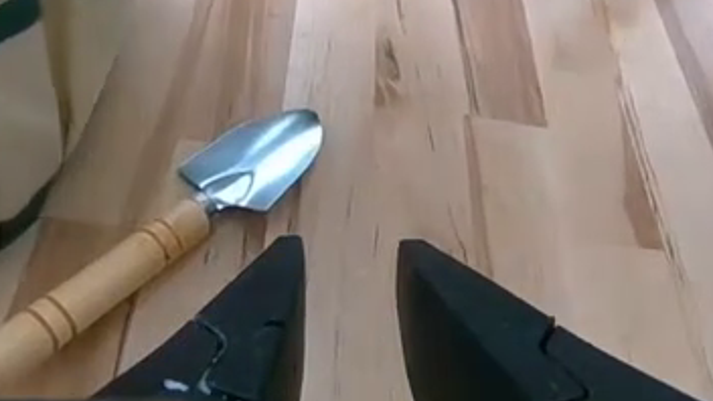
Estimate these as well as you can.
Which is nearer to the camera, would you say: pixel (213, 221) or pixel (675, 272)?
pixel (213, 221)
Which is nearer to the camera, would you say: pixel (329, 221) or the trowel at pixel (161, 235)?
trowel at pixel (161, 235)
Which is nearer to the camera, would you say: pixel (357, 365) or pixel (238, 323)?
pixel (238, 323)
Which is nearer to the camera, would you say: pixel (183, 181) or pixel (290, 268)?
pixel (290, 268)
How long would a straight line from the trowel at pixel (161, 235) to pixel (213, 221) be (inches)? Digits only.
1.1
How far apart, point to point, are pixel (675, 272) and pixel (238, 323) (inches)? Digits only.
11.0
